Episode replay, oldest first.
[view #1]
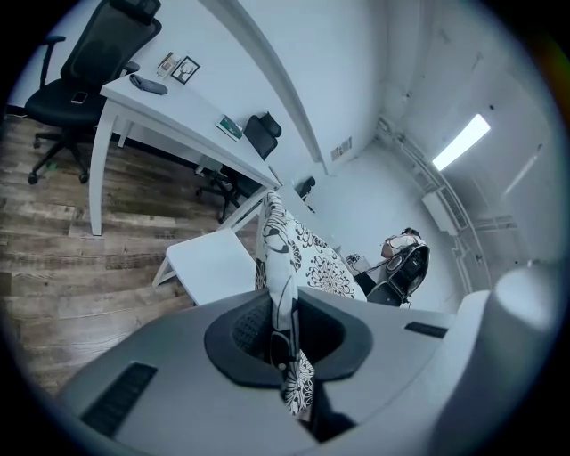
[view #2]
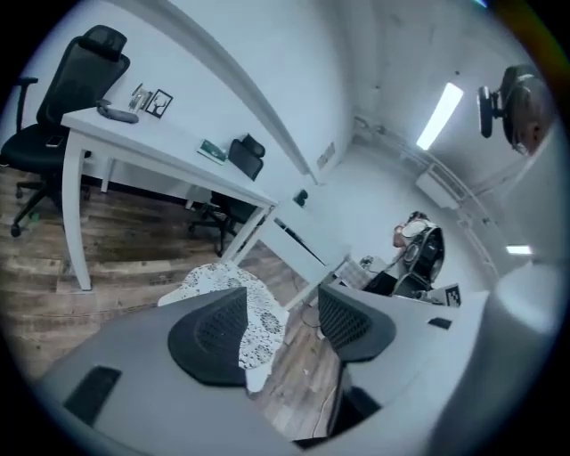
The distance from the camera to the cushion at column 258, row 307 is 461 millimeters.
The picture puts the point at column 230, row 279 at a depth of 491 millimeters.
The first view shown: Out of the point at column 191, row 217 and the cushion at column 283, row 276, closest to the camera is the cushion at column 283, row 276.
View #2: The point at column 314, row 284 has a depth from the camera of 551 millimeters.
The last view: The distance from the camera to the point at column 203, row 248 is 1067 millimeters.
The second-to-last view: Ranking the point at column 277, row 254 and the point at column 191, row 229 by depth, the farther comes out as the point at column 191, row 229.
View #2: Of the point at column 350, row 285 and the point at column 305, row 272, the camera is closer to the point at column 305, row 272.
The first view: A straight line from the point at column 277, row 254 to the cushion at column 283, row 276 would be 17 millimeters long.
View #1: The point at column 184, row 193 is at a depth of 1382 millimeters.
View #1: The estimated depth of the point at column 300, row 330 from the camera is 85 millimeters.
